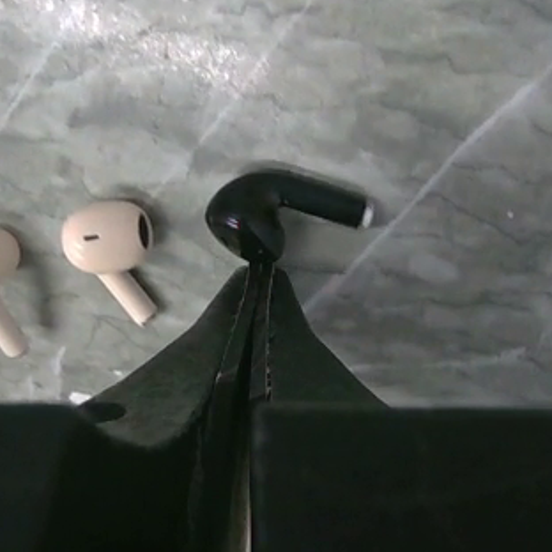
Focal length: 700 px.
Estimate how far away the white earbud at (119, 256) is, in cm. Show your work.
Physical span ≈ 1.5 cm
Edge pixels: (99, 279), (149, 224)
Apparent span = sqrt((149 - 99)^2 + (279 - 224)^2) = 74 px
Depth = focal length * physical span / apparent span = 700 * 1.5 / 74 = 14.2 cm
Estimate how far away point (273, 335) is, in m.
0.103
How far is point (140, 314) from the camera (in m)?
0.156
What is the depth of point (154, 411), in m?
0.074
